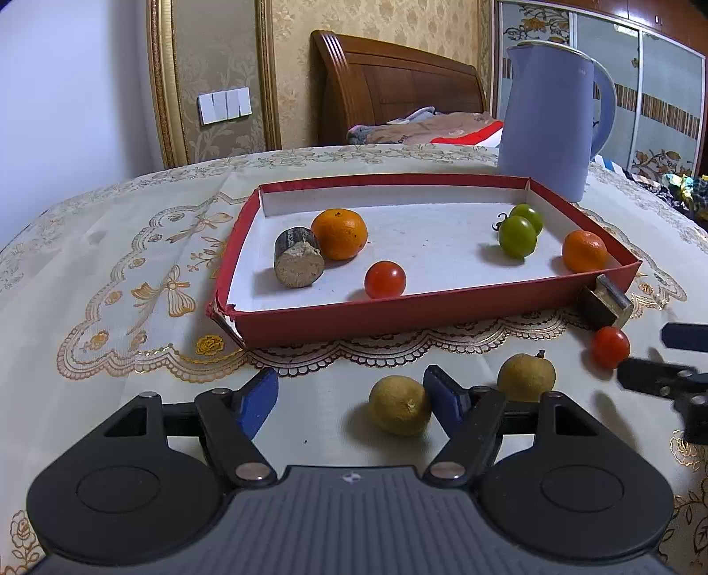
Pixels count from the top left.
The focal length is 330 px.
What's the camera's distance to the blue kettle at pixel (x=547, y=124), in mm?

That's 350 mm.

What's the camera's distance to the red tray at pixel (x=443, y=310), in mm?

That's 181 mm.

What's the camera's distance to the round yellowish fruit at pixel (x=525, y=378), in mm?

That's 138 mm.

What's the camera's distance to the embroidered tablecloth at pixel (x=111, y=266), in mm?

That's 266 mm.

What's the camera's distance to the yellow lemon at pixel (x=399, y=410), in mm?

That's 132 mm.

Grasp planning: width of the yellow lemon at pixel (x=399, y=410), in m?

Approximately 0.027 m.

